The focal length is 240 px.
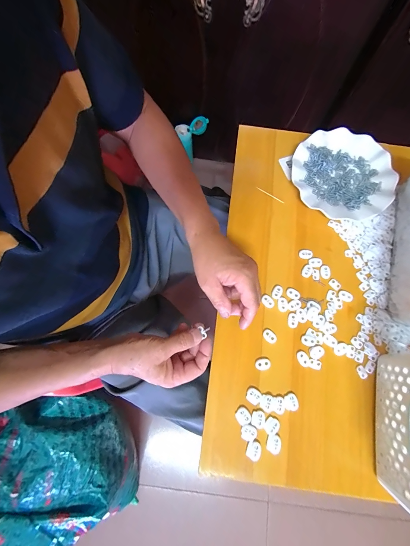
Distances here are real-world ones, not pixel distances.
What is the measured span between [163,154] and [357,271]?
1.205 feet

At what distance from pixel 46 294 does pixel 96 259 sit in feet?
0.262

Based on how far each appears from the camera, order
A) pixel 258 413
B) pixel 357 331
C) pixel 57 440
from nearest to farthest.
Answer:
pixel 258 413
pixel 357 331
pixel 57 440

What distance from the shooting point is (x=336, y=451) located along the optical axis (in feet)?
1.119

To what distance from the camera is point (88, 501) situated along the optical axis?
536mm

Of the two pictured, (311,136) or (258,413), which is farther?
(311,136)

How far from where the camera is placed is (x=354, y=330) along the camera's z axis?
0.387m

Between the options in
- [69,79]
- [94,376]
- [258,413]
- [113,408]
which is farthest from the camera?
[113,408]

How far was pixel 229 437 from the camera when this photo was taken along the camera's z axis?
1.124 ft

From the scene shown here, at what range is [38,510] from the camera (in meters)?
0.510

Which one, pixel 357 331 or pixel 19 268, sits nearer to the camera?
pixel 19 268

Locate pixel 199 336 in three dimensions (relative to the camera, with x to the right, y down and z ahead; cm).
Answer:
(-0.8, 9.0, 34.1)

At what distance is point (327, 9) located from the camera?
0.525 metres

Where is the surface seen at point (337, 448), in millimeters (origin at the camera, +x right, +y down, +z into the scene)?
(187, 249, 342)

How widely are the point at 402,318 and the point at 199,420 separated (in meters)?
0.366

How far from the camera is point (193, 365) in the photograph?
0.336 m

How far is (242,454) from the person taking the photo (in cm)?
33.9

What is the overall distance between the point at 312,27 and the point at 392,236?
545mm

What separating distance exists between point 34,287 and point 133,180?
1.022 ft

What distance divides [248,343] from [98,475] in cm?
49.1

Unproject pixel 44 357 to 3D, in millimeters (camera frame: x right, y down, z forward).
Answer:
(-215, 113, 323)

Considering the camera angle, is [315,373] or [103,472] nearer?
[315,373]

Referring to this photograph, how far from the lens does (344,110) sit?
77.0 centimetres
